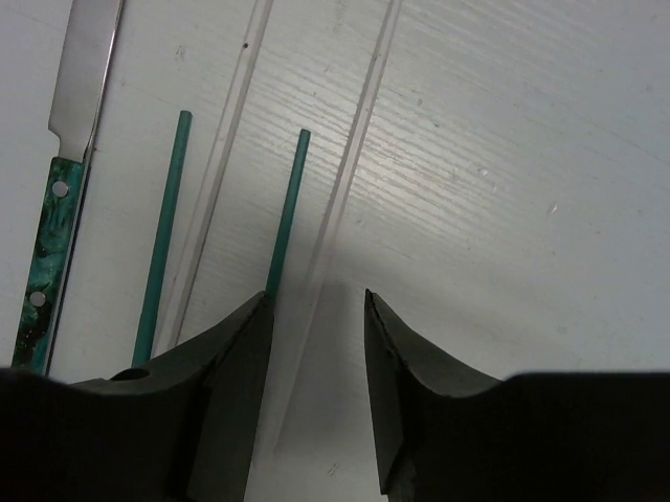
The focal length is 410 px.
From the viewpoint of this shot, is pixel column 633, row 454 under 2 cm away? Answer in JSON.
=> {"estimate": false}
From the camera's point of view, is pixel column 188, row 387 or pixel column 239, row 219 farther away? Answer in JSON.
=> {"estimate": "pixel column 239, row 219"}
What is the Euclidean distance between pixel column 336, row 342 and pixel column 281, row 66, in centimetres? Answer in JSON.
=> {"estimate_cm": 11.7}
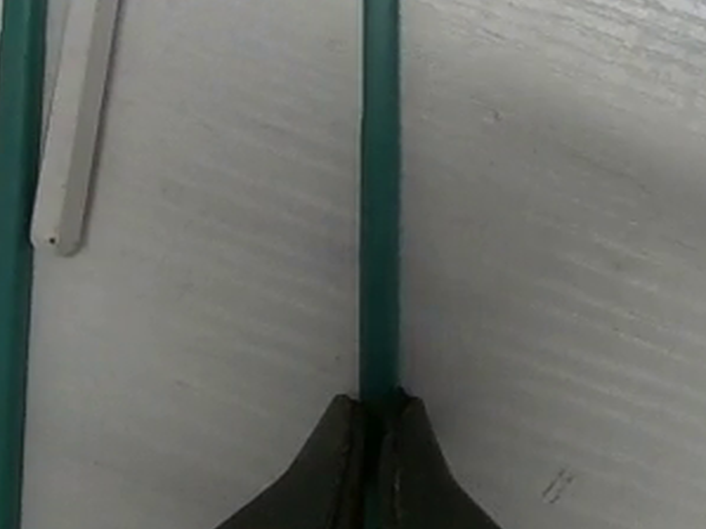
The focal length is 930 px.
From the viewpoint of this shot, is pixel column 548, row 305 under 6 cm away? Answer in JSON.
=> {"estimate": false}
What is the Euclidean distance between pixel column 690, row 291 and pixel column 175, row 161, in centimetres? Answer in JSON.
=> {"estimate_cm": 8.1}
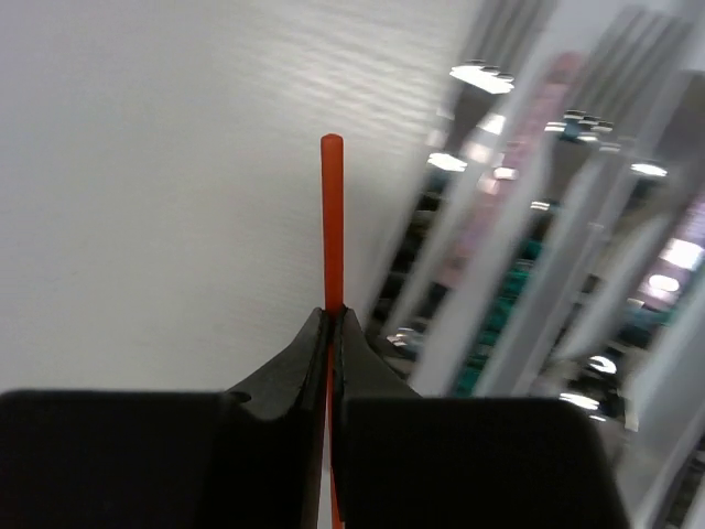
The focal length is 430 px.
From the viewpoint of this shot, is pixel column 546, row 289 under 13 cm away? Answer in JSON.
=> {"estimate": false}
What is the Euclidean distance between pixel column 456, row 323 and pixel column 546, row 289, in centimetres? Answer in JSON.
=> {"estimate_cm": 4.7}
